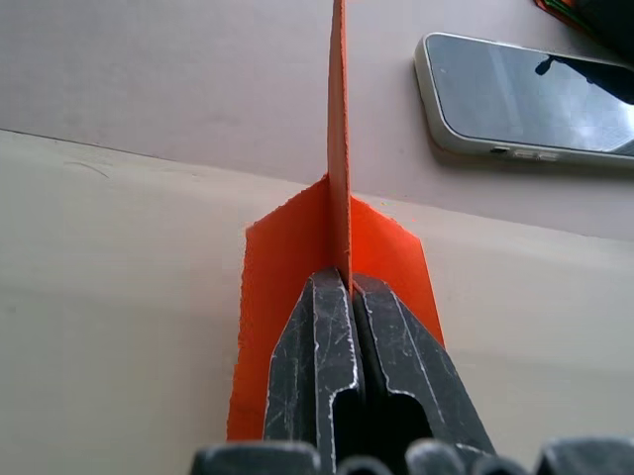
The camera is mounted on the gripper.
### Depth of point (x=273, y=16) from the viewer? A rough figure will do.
Roughly 19 cm from the viewpoint.

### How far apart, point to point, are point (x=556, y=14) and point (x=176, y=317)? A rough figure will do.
My estimate is 29 cm.

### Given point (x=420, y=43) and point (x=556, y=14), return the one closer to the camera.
Point (x=420, y=43), by the look of it.

